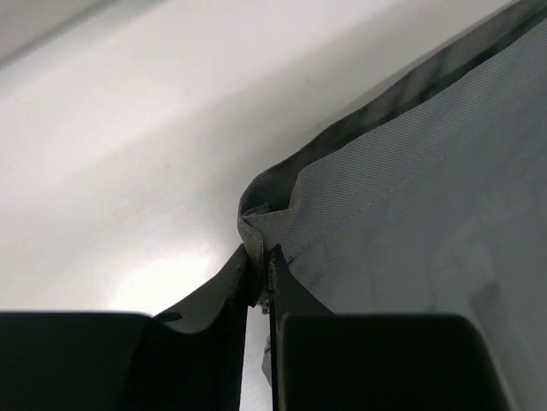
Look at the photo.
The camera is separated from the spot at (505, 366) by 10.7 inches.
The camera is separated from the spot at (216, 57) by 10.4 inches.
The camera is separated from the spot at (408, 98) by 9.8 inches.
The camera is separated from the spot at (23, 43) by 10.0 inches.
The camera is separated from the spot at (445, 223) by 10.3 inches.
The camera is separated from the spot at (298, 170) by 8.4 inches.
